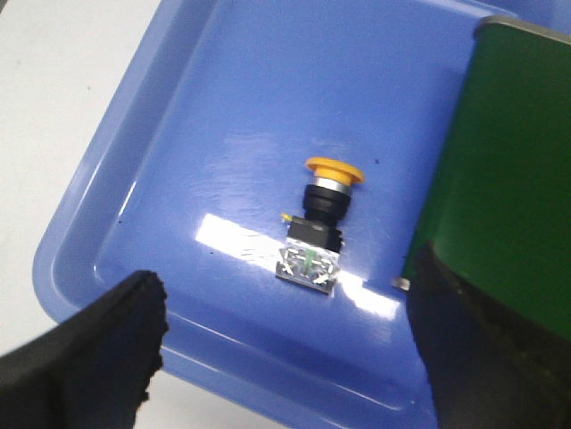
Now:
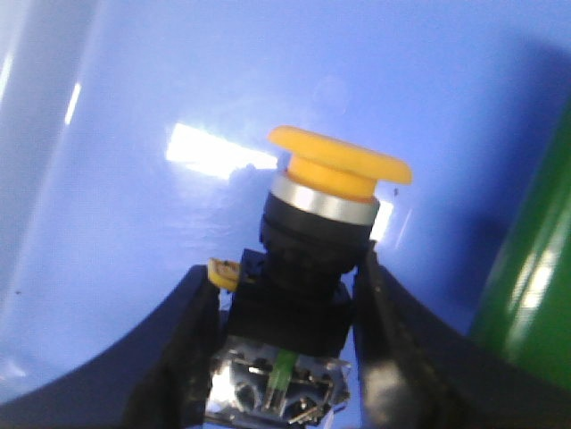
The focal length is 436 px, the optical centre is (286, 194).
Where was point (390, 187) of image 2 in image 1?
[374, 157]
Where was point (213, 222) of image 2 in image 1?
[255, 177]
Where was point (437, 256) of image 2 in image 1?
[408, 203]
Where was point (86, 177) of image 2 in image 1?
[176, 147]
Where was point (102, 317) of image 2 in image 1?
[177, 239]
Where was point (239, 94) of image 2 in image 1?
[275, 99]
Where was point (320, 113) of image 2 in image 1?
[328, 110]
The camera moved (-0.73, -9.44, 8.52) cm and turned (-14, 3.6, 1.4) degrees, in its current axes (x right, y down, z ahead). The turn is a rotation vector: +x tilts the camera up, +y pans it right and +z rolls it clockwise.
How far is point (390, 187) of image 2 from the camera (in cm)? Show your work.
Match in image 1: (374, 157)
Lens distortion: small
Without the rotation = (374, 157) rotated by (14, -3.6, -1.4) degrees = (347, 44)
Disparity in y = 44 - 187 = -143 px
Pixels from centre = 44 - 194 = -150 px
Depth = (focal length · move down - pixels from centre · move ahead) / disparity = (436 · (-9.44) - (-150) · 8.52) / (-143) = (-4115.84 - (-1278)) / (-143) = -2837.84 / (-143) = 19.8 cm
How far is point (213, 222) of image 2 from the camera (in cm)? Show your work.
Match in image 1: (255, 177)
Lens distortion: small
Without the rotation = (255, 177) rotated by (14, -3.6, -1.4) degrees = (224, 68)
Disparity in y = 68 - 222 = -154 px
Pixels from centre = 68 - 194 = -126 px
Depth = (focal length · move down - pixels from centre · move ahead) / disparity = (436 · (-9.44) - (-126) · 8.52) / (-154) = (-4115.84 - (-1073.52)) / (-154) = -3042.32 / (-154) = 19.8 cm
